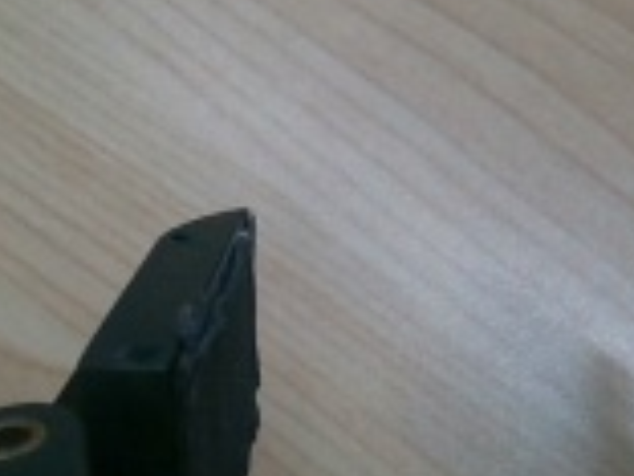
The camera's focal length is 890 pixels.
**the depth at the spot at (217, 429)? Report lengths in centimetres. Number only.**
8.1

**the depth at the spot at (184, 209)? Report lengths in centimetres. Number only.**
14.8

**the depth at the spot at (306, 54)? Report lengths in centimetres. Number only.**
15.5

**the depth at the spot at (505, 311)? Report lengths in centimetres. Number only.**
13.2

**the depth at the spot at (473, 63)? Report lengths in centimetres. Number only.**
14.9

